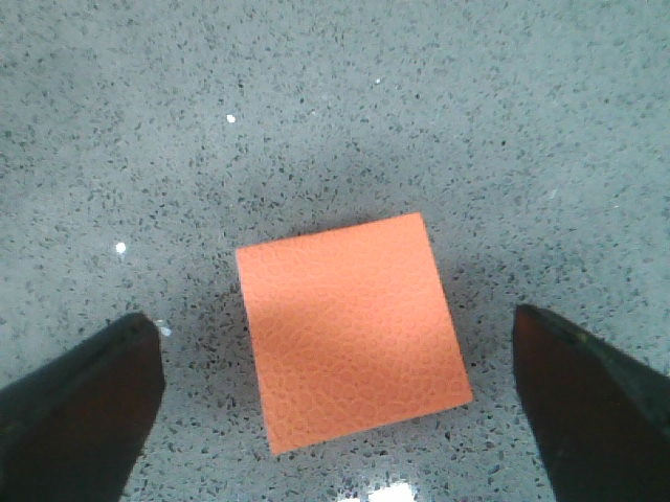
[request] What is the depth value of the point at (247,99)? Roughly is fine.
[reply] 0.24 metres
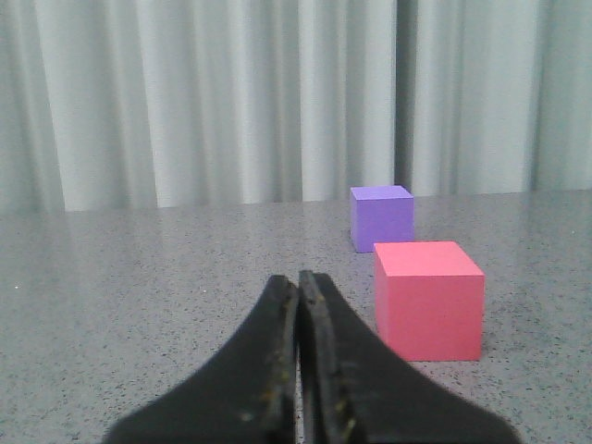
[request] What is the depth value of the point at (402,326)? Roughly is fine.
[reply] 0.29 metres
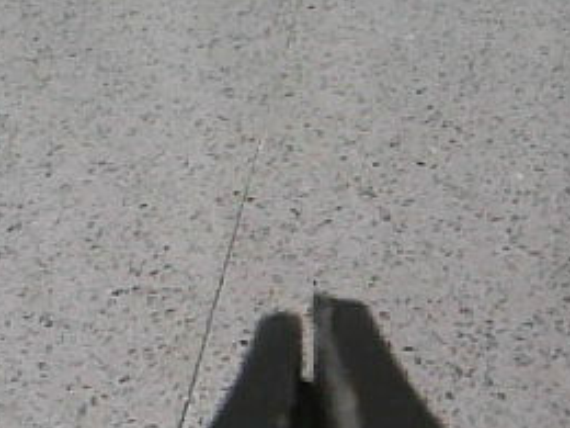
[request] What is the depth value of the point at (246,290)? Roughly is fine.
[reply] 0.34 metres
